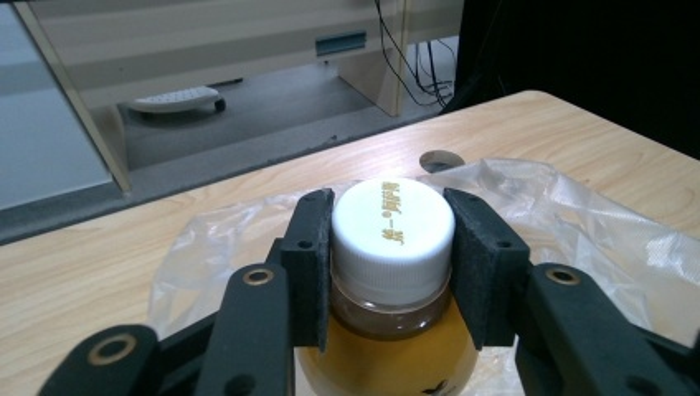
From the lens, the bottle seen at 388,350 is about 78 mm away.
The actual distance between the bottle seen at 388,350 and the spot at pixel 365,352 is close to 5 mm.
The distance between the lens and the spot at pixel 190,43 is 1128 mm.
The spot at pixel 413,96 appears at a camera distance of 1686 mm.
Comparing the spot at pixel 575,292 and the spot at pixel 494,367, the smaller distance from the camera belongs to the spot at pixel 575,292.
The z-distance from the camera to the spot at pixel 365,352 is 80 mm.
